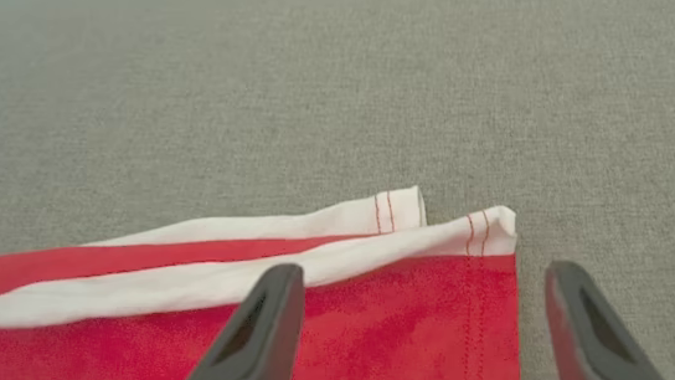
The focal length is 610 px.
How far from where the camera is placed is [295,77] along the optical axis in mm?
310

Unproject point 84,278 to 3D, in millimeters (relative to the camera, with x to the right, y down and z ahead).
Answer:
(-85, 31, 224)

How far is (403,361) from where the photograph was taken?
0.191 metres

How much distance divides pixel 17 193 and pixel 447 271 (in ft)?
0.662

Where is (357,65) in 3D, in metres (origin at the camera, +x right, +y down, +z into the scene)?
(0.011, -0.061, 0.307)

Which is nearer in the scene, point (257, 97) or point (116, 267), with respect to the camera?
point (116, 267)

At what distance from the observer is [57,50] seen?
0.381 meters

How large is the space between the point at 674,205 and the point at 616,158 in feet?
0.100

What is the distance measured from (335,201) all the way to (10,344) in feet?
0.400

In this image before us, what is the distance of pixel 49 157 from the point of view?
309 mm

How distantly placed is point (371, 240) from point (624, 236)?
9.2 cm

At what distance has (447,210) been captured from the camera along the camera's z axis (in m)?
0.233

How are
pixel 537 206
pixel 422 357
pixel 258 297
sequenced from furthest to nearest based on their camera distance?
pixel 537 206
pixel 422 357
pixel 258 297

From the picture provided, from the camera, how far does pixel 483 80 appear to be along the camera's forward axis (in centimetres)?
27.8

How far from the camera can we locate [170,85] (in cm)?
32.8

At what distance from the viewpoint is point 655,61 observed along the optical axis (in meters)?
0.262

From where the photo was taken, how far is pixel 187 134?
29.7 cm

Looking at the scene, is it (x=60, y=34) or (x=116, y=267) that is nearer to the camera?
(x=116, y=267)

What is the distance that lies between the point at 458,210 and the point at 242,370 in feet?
0.527

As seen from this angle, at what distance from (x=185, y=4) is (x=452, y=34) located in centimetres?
17.3

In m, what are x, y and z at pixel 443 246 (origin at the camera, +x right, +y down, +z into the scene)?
(0.036, 0.019, 0.202)

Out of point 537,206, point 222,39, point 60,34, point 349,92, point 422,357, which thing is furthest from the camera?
point 60,34

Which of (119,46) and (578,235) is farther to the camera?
(119,46)
